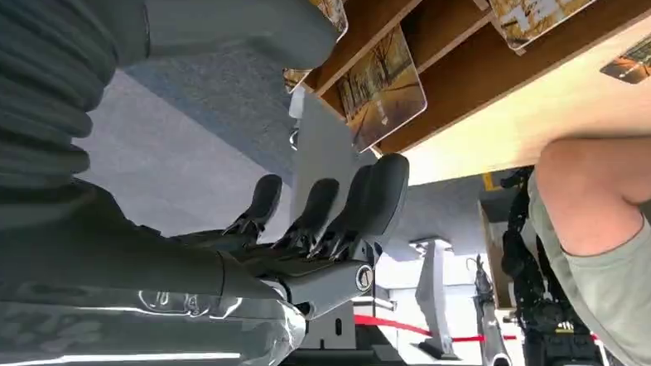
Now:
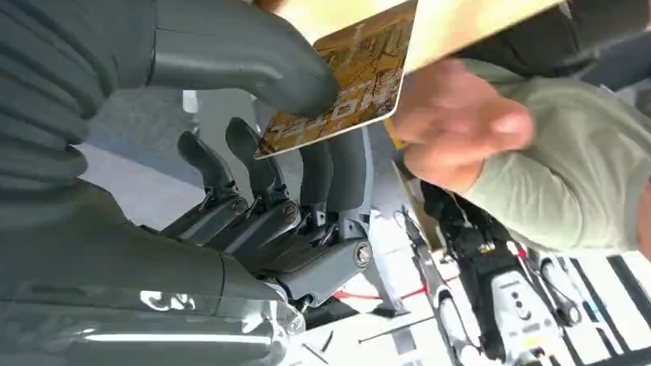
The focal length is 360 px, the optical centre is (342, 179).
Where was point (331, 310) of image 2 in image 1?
[379, 354]
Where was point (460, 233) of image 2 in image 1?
[536, 301]
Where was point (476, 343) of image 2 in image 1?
out of view
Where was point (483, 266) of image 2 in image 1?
[554, 348]
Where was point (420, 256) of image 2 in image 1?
[484, 314]
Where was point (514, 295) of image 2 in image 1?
out of view
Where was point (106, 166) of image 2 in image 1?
[211, 147]
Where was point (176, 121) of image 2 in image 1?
[279, 122]
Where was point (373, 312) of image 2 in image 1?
[418, 345]
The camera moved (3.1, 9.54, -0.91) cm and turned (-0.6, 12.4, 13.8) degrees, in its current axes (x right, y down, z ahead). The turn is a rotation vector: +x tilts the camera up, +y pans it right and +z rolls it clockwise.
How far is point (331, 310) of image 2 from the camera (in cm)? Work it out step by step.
Same point in image 1: (379, 354)
Lens distortion: small
Corrected for the turn = (379, 354) rotated by (0.6, -12.4, -13.8) degrees = (341, 343)
Disparity in y = 343 - 310 = 33 px
Pixels from centre = 343 - 179 = 164 px
Depth = (focal length · move down - pixels from centre · move ahead) / disparity = (360 · 9.54 - 164 · (-0.91)) / 33 = (3434.4 - (-149.24)) / 33 = 3583.64 / 33 = 108.6 cm
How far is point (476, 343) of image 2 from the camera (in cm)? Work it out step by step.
Same point in image 1: out of view, so can't triangulate
Depth by eye ≈ 163.6 cm
